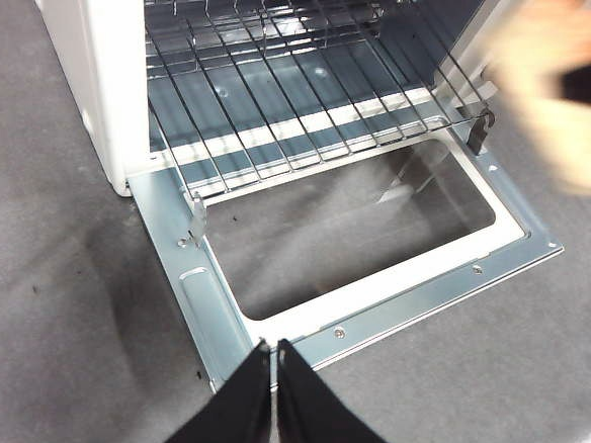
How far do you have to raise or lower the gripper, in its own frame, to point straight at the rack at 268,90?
Go 56 millimetres up.
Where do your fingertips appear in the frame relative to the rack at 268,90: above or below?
The fingertips appear below the rack at 268,90 in the frame.
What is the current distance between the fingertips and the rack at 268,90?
316 millimetres, roughly.
